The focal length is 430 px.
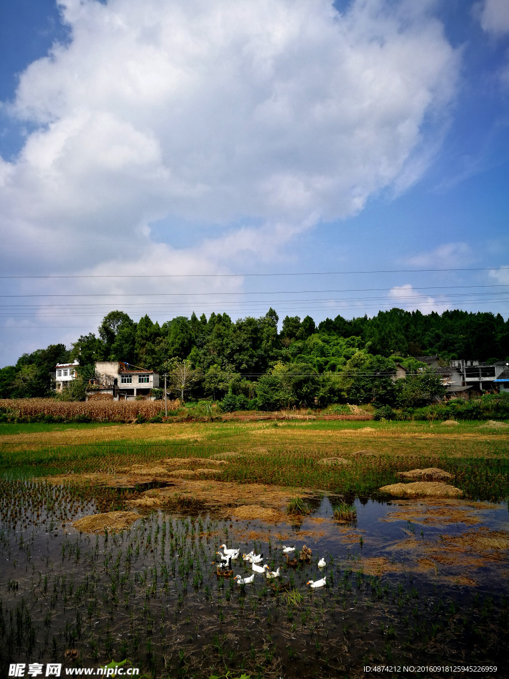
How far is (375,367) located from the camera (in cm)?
5852

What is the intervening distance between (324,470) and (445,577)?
11.9 metres

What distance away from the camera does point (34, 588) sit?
8.82 meters

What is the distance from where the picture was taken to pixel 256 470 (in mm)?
20996

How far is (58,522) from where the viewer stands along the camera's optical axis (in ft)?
43.3

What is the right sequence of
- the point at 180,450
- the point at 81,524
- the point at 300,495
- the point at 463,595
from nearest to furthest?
1. the point at 463,595
2. the point at 81,524
3. the point at 300,495
4. the point at 180,450

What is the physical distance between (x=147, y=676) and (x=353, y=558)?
18.1 ft

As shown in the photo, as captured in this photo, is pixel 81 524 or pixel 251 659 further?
pixel 81 524

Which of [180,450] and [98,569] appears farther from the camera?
[180,450]

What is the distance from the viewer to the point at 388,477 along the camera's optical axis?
62.7 feet

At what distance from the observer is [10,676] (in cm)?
623

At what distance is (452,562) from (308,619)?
4.19 m

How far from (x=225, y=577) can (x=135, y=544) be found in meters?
3.11

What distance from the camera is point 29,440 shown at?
3310cm

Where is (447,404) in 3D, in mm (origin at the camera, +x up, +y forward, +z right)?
(-7678, 49981, 22495)

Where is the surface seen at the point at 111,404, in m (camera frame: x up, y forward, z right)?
(-7.96, 51.82, -17.36)

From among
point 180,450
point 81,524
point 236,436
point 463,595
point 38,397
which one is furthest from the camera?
point 38,397

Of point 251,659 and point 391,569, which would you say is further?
point 391,569

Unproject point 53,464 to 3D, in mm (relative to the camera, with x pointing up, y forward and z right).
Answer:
(-6954, 23758, -11190)

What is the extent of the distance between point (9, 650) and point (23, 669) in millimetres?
626

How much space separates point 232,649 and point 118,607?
2495 mm

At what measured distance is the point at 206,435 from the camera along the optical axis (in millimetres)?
36381

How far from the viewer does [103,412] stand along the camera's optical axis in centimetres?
5094
